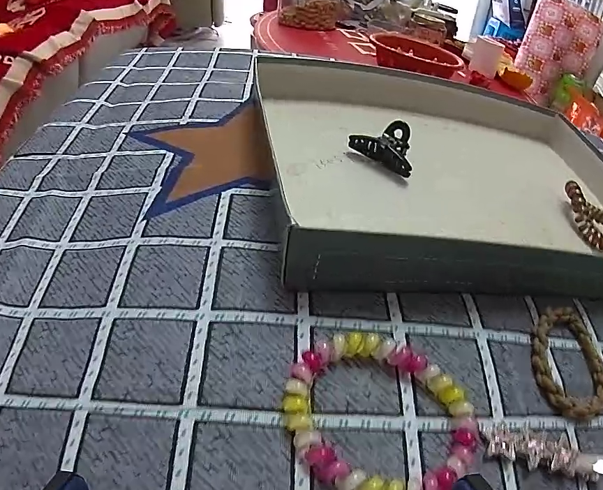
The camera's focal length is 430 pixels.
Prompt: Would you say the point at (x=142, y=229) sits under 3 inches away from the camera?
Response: no

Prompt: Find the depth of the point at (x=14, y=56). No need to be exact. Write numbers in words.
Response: thirty-three inches

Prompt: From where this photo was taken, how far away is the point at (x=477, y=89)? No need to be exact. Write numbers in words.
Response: thirteen inches

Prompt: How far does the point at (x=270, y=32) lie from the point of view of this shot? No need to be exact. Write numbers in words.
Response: thirty-eight inches

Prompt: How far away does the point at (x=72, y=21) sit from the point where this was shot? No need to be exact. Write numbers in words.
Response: forty-four inches

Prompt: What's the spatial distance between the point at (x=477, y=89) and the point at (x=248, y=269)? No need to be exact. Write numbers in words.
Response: eleven inches

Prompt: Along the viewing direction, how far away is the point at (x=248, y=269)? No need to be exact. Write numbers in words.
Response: seven inches

